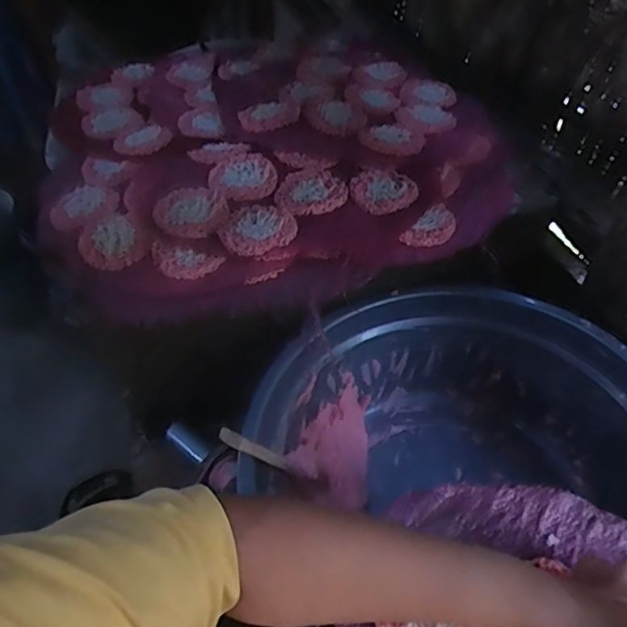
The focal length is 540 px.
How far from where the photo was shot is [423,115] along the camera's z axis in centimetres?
72.4

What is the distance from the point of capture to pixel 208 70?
827mm

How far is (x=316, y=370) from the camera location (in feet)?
1.95

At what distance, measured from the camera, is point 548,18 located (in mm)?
791

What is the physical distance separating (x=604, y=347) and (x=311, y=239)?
32.1cm

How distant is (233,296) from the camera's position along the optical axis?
527 mm

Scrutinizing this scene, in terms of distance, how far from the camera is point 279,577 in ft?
1.01

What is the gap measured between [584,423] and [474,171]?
1.049 feet

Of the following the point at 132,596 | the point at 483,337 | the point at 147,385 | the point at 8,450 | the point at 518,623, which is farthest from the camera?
the point at 8,450

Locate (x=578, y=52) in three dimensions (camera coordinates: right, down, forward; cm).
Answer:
(37.7, -37.1, 76.8)

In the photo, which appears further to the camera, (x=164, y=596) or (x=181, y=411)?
(x=181, y=411)

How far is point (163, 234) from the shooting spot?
0.56 metres

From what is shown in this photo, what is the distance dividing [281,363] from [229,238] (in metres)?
0.14

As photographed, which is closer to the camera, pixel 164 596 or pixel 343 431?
pixel 164 596

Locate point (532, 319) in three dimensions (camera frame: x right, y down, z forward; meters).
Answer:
(0.244, 0.007, 0.601)

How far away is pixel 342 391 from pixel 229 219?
0.808 feet

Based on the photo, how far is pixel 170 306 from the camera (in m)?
0.52

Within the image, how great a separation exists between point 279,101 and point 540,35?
42.2cm

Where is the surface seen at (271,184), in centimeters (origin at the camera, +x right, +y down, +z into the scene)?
(-4.7, -14.7, 61.5)

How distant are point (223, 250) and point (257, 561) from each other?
1.053ft

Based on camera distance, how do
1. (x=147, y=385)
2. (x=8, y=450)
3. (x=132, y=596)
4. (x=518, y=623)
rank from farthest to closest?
(x=8, y=450)
(x=147, y=385)
(x=518, y=623)
(x=132, y=596)

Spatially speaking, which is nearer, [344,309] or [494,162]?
[344,309]

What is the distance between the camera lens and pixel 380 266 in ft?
1.78
